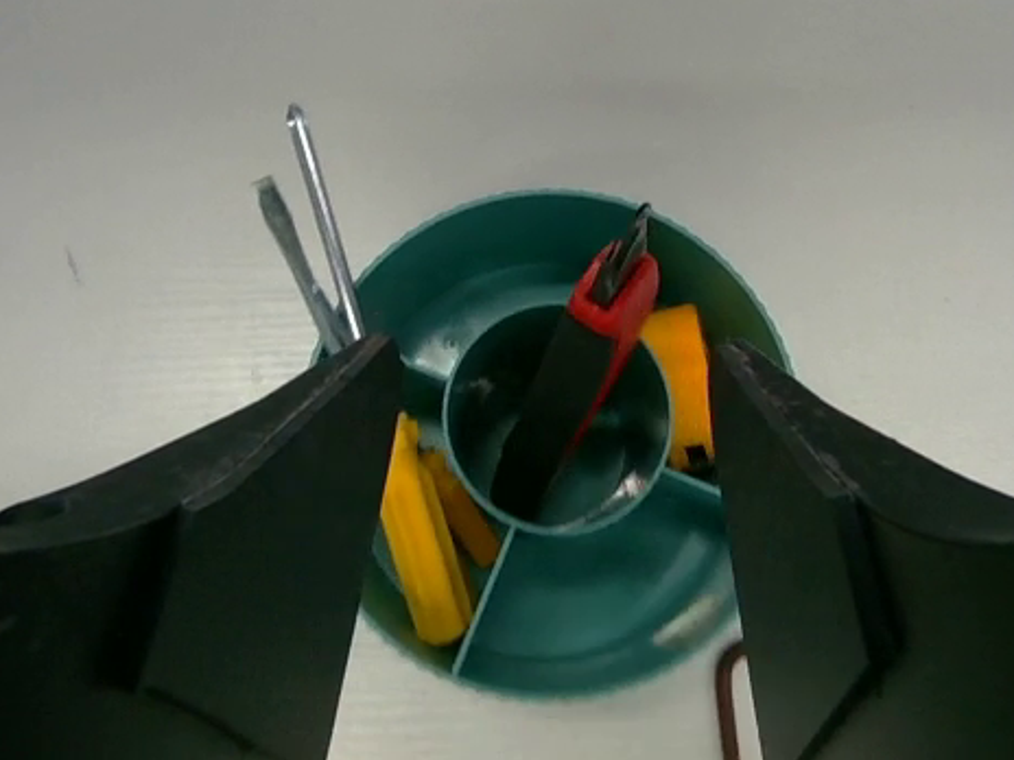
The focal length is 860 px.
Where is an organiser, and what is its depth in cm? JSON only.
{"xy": [597, 592], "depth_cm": 29.3}
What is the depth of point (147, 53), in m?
0.386
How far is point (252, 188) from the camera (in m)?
0.369
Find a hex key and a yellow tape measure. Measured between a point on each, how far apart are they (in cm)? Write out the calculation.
Hex key: at (726, 708), depth ≈ 31.6 cm
Yellow tape measure: at (680, 376), depth ≈ 26.9 cm
Difference in the image plane ≈ 13.3 cm
Depth difference = 31.6 - 26.9 = 4.7 cm
Distance = √(difference in the image plane² + depth difference²) = √(13.3² + 4.7²) = 14.1 cm
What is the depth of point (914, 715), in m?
0.064
